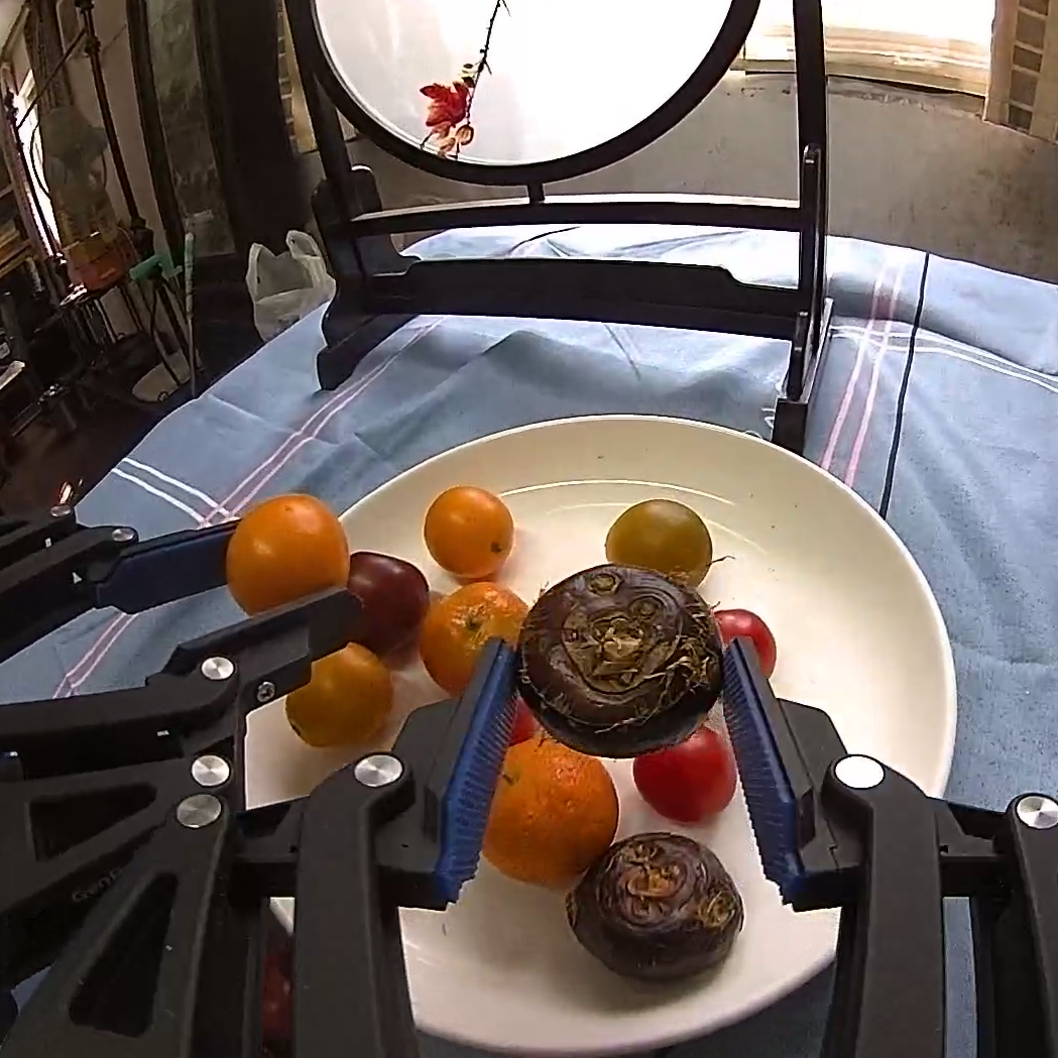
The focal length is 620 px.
Q: If the robot picked up the white plate located at (502, 977), would it need to carry it left or right to reach the red tomato located at (687, 782)?
A: Right.
Q: Is the dark brown fruit located at (619, 645) narrow enough to fit between the fingers when they open to 100 mm?
A: Yes.
Q: Down or up in the picture: which way must the red tomato located at (687, 782) go to end up at the white plate located at (502, 977)?
A: Down.
